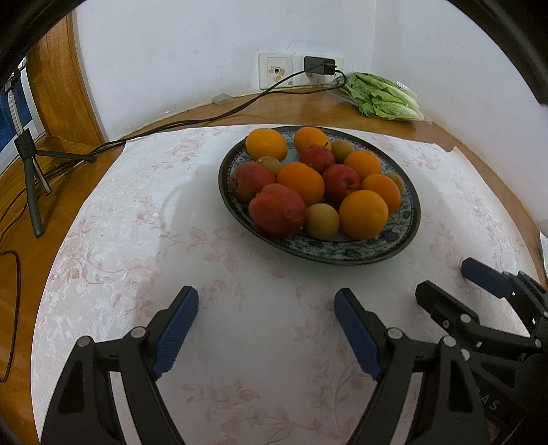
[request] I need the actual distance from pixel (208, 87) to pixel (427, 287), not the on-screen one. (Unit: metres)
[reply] 0.44m
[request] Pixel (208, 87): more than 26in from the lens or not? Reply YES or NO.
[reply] NO
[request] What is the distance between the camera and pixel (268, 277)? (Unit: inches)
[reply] 5in
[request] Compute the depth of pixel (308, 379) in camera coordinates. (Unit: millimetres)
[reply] 91mm
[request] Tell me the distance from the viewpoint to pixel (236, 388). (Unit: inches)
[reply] 3in
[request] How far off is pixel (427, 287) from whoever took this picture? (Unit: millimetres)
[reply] 101mm
